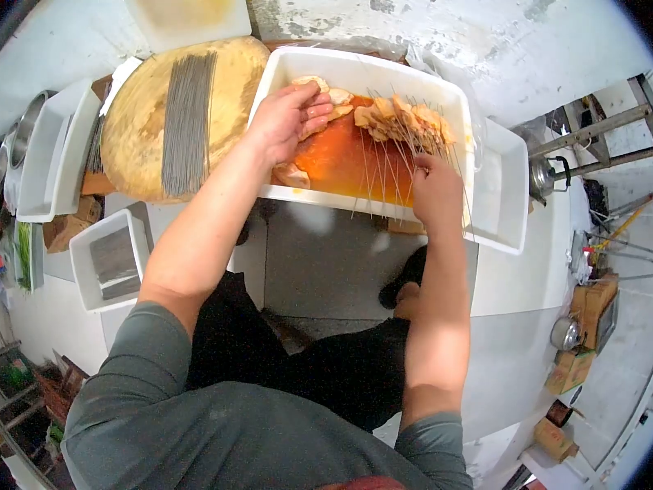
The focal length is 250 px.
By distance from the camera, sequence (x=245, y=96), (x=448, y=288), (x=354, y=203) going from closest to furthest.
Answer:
(x=448, y=288)
(x=354, y=203)
(x=245, y=96)

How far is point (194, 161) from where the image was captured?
16.30 inches

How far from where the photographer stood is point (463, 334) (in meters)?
0.280

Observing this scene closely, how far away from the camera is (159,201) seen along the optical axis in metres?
0.410

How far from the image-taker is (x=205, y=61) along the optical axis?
1.370 feet

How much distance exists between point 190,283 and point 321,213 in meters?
0.578

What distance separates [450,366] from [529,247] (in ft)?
2.698

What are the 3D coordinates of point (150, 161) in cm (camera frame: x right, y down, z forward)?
(-36.6, -17.6, 41.0)

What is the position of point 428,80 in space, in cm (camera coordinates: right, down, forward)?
(22.3, -36.0, 43.0)

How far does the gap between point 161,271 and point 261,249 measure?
54.4cm

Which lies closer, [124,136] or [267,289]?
[124,136]

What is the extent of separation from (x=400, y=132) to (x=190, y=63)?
1.674 feet

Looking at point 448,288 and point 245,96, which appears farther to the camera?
point 245,96

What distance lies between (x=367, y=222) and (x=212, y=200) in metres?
0.612

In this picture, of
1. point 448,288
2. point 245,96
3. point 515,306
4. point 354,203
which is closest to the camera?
point 448,288

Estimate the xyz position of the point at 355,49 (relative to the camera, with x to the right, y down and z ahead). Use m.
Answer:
(0.077, -0.492, 0.488)

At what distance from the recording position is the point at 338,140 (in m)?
0.509

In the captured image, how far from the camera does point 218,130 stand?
425 millimetres

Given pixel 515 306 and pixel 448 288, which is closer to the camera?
pixel 448 288

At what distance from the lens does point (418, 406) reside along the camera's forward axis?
263 millimetres

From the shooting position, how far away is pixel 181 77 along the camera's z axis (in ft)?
1.346

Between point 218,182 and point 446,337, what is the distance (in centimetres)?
33.8

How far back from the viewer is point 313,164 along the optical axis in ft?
1.655
